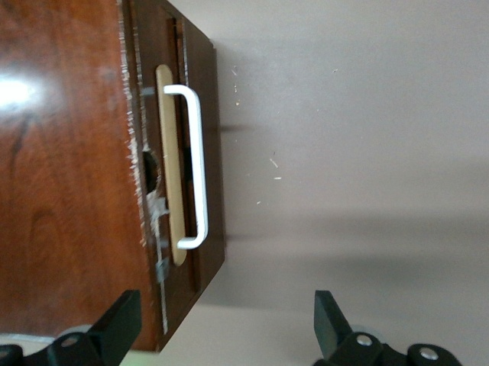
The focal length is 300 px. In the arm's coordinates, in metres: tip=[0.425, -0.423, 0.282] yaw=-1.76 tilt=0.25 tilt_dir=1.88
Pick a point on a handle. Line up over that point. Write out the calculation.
Handle: pixel (195, 164)
Going straight down, the gripper lands at: (281, 188)
Gap right in the picture ≈ -0.069 m
Gap up in the picture ≈ 0.057 m
Picture right, in the arm's axes = (cos(yaw), sin(yaw)) = (cos(-1.76), sin(-1.76)) = (-0.188, -0.982)
Picture up, in the arm's axes = (-sin(yaw), cos(yaw)) = (0.982, -0.188)
Move = gap right × picture right + gap up × picture up = -0.069 × (-0.188, -0.982) + 0.057 × (0.982, -0.188) = (0.069, 0.057) m
Target = tip + move = (0.425, -0.423) + (0.069, 0.057) = (0.494, -0.366) m
Length of the move = √(0.069² + 0.057²) = 0.089 m
Already lined up (within 0.02 m)? 0.089 ≥ 0.02, so no
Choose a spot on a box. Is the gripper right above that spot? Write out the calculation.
Box: pixel (61, 191)
Going straight down, the gripper lands at: (281, 188)
Gap right in the picture ≈ -0.181 m
Gap up in the picture ≈ 0.038 m
Picture right, in the arm's axes = (cos(yaw), sin(yaw)) = (cos(-1.76), sin(-1.76)) = (-0.188, -0.982)
Picture up, in the arm's axes = (-sin(yaw), cos(yaw)) = (0.982, -0.188)
Move = gap right × picture right + gap up × picture up = -0.181 × (-0.188, -0.982) + 0.038 × (0.982, -0.188) = (0.071, 0.171) m
Target = tip + move = (0.425, -0.423) + (0.071, 0.171) = (0.496, -0.252) m
Length of the move = √(0.071² + 0.171²) = 0.185 m
Lined up (within 0.02 m)? 0.185 ≥ 0.02, so no
